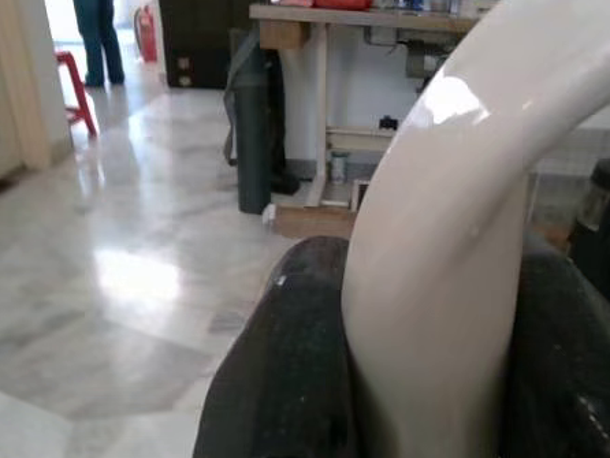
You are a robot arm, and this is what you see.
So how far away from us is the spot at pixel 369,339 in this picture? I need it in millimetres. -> 65 mm.
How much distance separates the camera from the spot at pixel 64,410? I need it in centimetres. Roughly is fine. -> 115 cm.
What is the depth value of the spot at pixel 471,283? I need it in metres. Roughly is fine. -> 0.06 m.
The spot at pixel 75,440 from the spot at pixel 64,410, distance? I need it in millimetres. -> 94 mm.
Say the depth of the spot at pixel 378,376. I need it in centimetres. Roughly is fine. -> 7 cm.
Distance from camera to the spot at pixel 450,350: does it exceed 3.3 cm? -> Yes.
